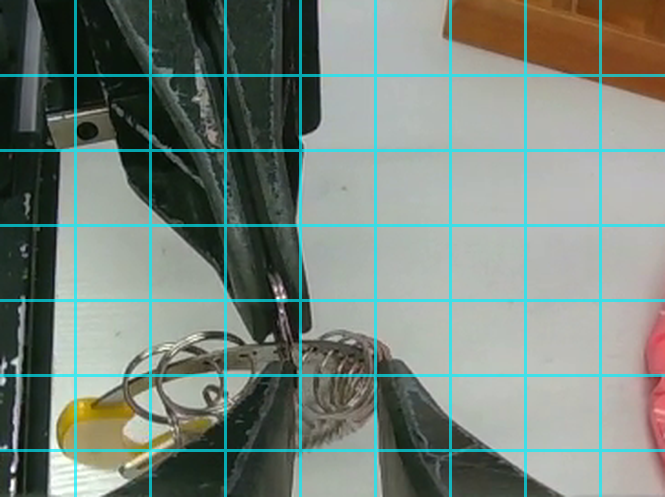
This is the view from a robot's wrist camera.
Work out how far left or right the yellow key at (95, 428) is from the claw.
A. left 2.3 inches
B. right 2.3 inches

A

